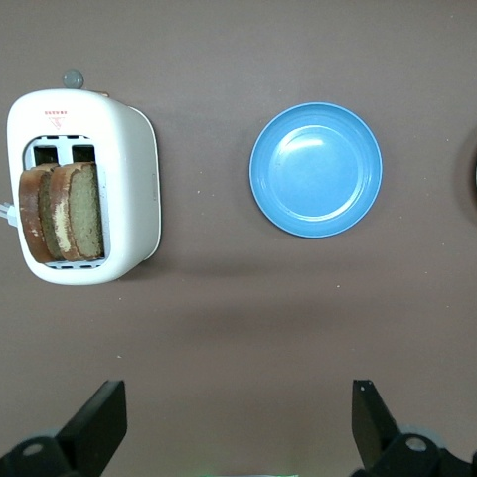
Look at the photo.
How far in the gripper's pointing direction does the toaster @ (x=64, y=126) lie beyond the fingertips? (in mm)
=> 267
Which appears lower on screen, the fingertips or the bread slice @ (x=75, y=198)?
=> The fingertips.
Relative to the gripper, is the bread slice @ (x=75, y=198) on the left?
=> Yes.
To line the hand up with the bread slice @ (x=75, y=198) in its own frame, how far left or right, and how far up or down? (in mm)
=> 183 left; 88 up
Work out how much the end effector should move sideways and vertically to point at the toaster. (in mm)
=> 208 left; 166 up
